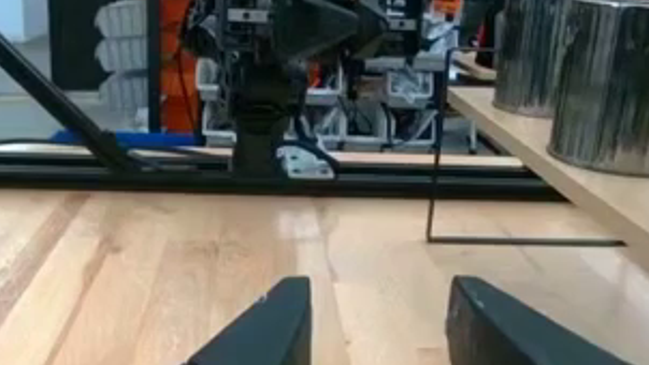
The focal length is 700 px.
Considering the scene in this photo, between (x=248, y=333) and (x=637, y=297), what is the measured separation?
0.56 metres

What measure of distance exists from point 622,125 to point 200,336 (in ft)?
0.97

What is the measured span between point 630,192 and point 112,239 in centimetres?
43.7

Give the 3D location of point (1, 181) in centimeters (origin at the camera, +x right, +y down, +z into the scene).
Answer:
(-34.3, -0.1, 72.4)

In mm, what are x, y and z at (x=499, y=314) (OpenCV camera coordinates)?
(22, 17, 90)

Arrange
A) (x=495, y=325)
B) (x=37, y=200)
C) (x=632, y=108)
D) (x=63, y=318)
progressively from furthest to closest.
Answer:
(x=37, y=200) > (x=63, y=318) > (x=632, y=108) > (x=495, y=325)

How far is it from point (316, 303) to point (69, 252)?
22.2 centimetres

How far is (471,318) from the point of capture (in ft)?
0.30

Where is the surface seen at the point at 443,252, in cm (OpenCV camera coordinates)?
(10.8, 6.4, 63.7)

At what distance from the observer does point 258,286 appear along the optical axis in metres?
0.55

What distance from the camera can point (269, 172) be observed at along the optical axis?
0.76 metres

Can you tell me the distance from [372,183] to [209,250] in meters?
0.23

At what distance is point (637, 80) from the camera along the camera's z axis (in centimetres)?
36.2

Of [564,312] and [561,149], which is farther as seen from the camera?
[564,312]

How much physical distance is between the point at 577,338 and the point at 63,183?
2.360ft

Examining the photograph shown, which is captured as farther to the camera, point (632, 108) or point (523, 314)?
point (632, 108)

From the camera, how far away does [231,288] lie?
54.1 centimetres

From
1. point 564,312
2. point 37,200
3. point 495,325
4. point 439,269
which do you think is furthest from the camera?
point 37,200

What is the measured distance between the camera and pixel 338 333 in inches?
19.18

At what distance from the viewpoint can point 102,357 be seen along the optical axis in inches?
17.26

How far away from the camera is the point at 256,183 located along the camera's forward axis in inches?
29.57

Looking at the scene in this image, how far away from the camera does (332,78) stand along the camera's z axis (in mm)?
2389

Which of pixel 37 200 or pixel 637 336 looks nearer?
pixel 637 336
